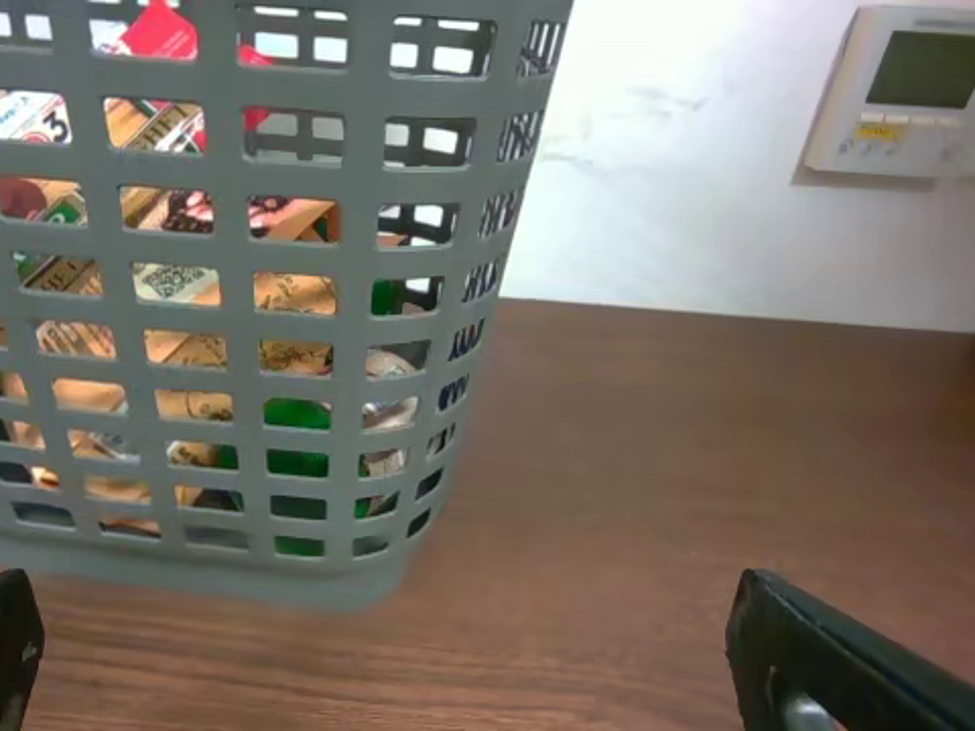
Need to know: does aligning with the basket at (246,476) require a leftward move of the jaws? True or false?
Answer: true
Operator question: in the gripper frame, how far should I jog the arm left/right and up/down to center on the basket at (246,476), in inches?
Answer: left by 2.1; down by 2.7
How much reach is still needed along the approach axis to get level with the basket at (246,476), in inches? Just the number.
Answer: 5.2
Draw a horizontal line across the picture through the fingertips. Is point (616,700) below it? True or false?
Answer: true
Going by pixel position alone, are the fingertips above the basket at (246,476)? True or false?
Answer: false
